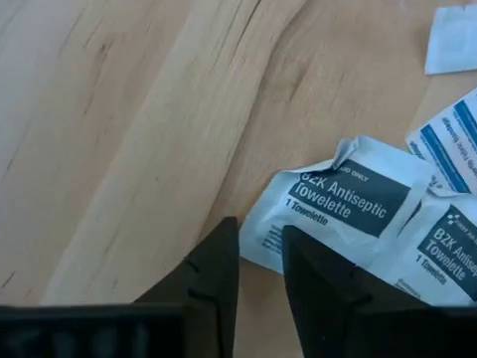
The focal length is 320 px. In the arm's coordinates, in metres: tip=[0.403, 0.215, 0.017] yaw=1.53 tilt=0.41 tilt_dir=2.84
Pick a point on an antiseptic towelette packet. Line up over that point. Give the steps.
Antiseptic towelette packet: pixel (349, 203)
Spot straight below the gripper: (262, 237)
Error right in the picture: about 0.029 m
Error up in the picture: about 0.011 m
Picture right, in the arm's axes = (cos(yaw), sin(yaw)) = (cos(1.53), sin(1.53)) = (0.041, 0.999)
Picture up, in the arm's axes = (-sin(yaw), cos(yaw)) = (-0.999, 0.041)
Move = error right * picture right + error up * picture up = 0.029 * (0.041, 0.999) + 0.011 * (-0.999, 0.041) = (-0.010, 0.029) m
Target = tip + move = (0.403, 0.215) + (-0.010, 0.029) = (0.393, 0.244) m
Distance to move = sqrt((-0.010)^2 + 0.029^2) = 0.031 m
Lined up already (within 0.02 m)? 0.031 >= 0.02, so no
